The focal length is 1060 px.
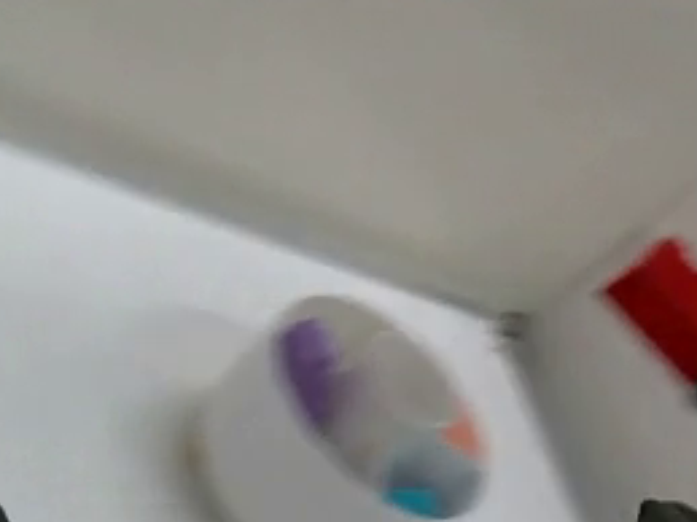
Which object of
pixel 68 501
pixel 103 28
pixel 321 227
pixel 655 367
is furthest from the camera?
pixel 655 367

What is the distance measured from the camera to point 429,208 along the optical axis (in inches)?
33.95

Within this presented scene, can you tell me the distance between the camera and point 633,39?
2.573 feet

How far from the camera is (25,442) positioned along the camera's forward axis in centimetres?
51.4

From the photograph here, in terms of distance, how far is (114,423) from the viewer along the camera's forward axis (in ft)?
1.842

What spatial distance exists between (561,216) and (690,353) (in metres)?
0.549

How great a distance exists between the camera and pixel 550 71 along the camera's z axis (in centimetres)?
78.7

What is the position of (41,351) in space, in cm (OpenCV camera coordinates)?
(-16.5, 4.9, 56.5)

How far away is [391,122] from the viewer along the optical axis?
781 millimetres

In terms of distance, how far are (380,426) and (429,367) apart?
0.192ft

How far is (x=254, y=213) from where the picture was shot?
31.45 inches

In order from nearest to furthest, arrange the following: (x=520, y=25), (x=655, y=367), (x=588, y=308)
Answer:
(x=520, y=25) < (x=655, y=367) < (x=588, y=308)

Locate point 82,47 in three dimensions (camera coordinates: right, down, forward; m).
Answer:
(-0.162, -0.128, 0.665)

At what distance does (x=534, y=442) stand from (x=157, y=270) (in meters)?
0.351

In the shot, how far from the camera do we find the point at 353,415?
541mm

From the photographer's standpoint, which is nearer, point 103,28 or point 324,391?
point 324,391

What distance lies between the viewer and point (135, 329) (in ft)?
2.048

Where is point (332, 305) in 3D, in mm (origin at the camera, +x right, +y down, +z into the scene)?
(-9, 26, 604)

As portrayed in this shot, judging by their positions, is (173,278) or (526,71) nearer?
(173,278)

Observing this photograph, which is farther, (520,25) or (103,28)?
(520,25)

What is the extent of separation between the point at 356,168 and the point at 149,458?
0.322m

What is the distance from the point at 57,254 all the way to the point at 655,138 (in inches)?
19.48

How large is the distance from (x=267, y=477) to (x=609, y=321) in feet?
1.683
